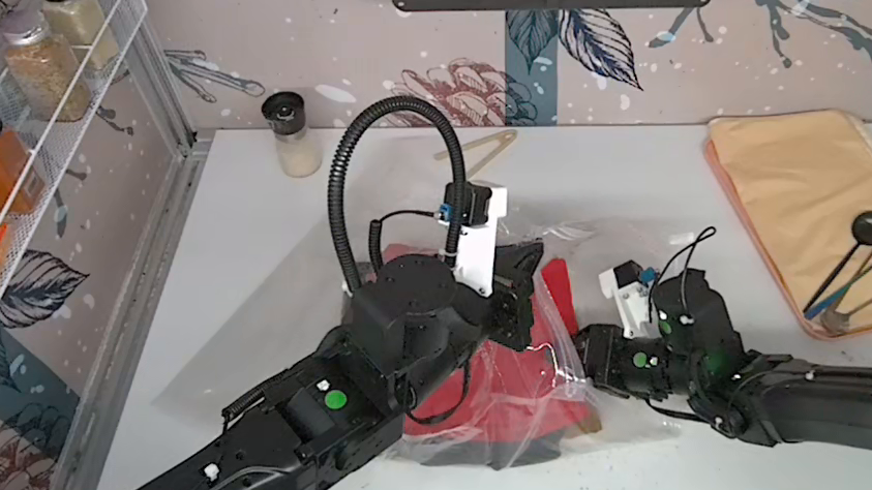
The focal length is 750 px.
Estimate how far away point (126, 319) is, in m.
1.076
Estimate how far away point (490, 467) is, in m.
0.840
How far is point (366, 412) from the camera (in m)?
0.537
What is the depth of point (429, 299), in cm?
52.6
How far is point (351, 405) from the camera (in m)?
0.533
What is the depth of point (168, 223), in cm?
116.1
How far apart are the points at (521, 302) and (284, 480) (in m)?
0.224
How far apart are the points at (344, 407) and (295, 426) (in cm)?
3.8
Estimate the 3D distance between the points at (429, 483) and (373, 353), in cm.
40.8
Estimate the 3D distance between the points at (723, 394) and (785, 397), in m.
0.081
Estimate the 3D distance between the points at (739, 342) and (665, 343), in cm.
7.1
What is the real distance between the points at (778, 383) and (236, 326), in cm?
65.8
